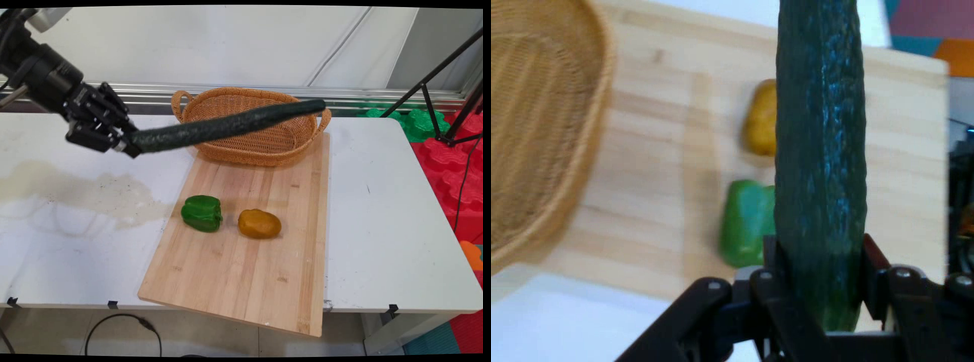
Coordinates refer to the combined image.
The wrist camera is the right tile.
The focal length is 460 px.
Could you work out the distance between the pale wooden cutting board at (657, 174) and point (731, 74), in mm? About 152 mm.
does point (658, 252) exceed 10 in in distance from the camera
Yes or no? Yes.
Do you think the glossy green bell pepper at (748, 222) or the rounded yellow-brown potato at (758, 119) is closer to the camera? The glossy green bell pepper.
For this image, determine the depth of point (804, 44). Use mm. About 157 mm.
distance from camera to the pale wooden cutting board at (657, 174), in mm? About 479 mm.
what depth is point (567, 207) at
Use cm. About 43.4 cm.
